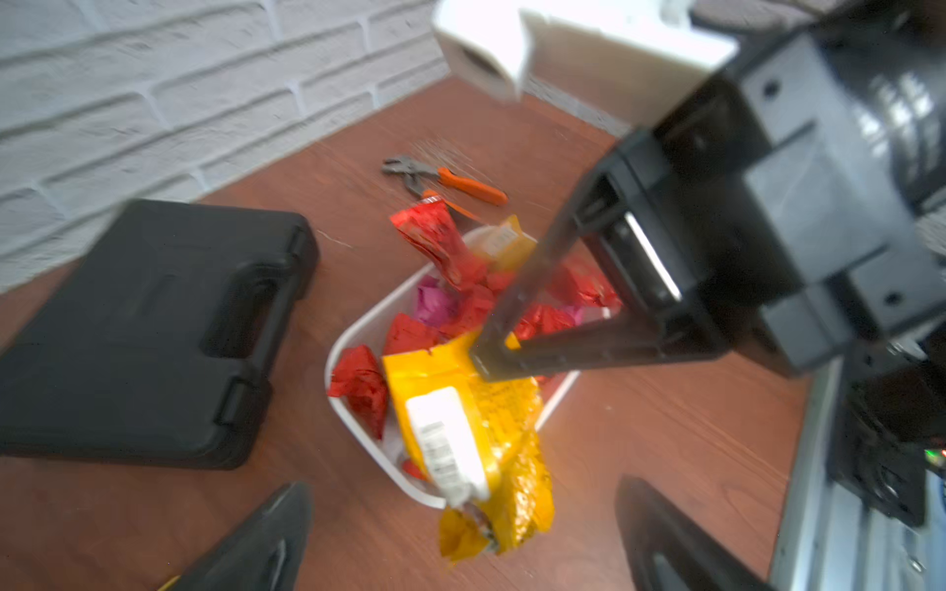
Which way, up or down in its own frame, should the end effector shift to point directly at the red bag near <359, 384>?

down

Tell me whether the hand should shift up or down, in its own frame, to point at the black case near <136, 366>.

down

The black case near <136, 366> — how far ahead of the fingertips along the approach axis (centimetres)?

14.4 cm

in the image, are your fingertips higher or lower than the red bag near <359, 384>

lower

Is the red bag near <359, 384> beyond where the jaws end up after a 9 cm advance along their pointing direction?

yes

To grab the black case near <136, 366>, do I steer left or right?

left

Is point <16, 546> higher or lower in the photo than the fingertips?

lower

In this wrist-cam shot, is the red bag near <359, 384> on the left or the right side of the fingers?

left

